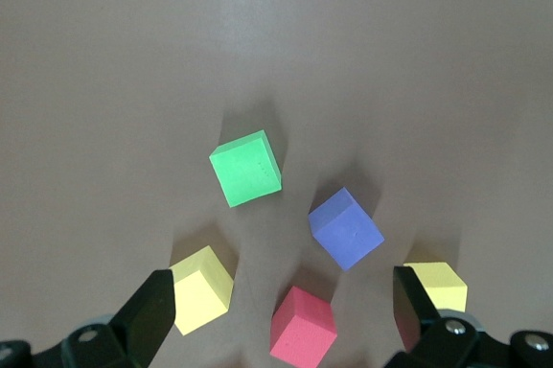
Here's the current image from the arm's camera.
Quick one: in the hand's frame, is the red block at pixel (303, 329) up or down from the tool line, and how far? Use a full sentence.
In the wrist camera image, the vertical offset of the red block at pixel (303, 329) from the gripper's pointing line is 194 millimeters down.
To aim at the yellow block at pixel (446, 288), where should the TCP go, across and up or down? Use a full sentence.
In the wrist camera view, aligning the jaws with the yellow block at pixel (446, 288) takes a move of 177 millimeters right and 150 millimeters down.
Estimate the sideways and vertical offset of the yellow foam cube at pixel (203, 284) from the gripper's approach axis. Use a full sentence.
The sideways and vertical offset from the gripper's axis to the yellow foam cube at pixel (203, 284) is 105 millimeters left and 130 millimeters down.
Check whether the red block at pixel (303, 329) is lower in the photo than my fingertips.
Yes.
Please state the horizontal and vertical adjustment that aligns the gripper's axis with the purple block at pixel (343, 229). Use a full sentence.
Aligning the claw with the purple block at pixel (343, 229) in the end effector's frame takes 52 millimeters right and 71 millimeters down.
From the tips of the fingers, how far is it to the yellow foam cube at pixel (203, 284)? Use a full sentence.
The Euclidean distance from the gripper fingertips to the yellow foam cube at pixel (203, 284) is 289 millimeters.
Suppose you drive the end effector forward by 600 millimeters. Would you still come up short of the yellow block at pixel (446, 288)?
No
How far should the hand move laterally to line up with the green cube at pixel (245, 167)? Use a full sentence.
For the fingers to line up with the green cube at pixel (245, 167), the hand should shift 54 millimeters left.
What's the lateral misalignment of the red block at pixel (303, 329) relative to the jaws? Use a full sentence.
Compared with the fingertips, the red block at pixel (303, 329) sits off to the side by 7 millimeters right.
